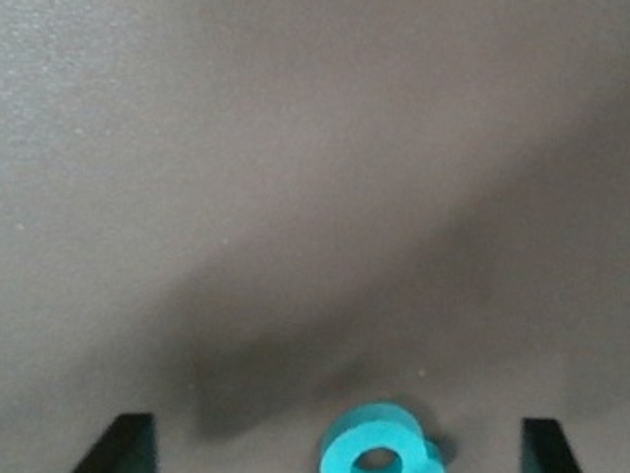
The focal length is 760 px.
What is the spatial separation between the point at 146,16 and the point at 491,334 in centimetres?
9.8

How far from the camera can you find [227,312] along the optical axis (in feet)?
0.55

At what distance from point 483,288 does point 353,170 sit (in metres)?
0.04

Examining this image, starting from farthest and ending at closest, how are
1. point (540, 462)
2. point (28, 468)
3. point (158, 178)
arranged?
point (28, 468) → point (158, 178) → point (540, 462)

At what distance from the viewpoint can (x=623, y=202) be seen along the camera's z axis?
158 millimetres

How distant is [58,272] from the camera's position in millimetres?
166

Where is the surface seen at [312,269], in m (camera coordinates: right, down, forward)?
(0.000, 0.007, 0.165)

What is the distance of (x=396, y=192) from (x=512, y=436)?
0.07m

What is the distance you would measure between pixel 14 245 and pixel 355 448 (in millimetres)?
84

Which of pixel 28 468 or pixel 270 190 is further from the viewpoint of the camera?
pixel 28 468

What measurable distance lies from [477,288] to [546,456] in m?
0.04

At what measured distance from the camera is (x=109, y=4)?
5.86 inches

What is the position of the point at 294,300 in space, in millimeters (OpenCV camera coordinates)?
(-4, 13, 167)

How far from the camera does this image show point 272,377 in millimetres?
173

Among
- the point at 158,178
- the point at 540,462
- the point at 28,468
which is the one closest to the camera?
the point at 540,462

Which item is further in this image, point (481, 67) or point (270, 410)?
point (270, 410)

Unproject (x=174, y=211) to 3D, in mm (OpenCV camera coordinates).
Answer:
(-29, -5, 161)

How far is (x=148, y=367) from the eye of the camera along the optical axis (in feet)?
0.57

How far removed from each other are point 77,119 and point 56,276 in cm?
3.4

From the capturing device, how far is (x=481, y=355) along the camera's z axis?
0.17 metres

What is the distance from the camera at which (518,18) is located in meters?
0.15

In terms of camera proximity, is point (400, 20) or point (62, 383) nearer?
point (400, 20)

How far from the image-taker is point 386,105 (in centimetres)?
15.3
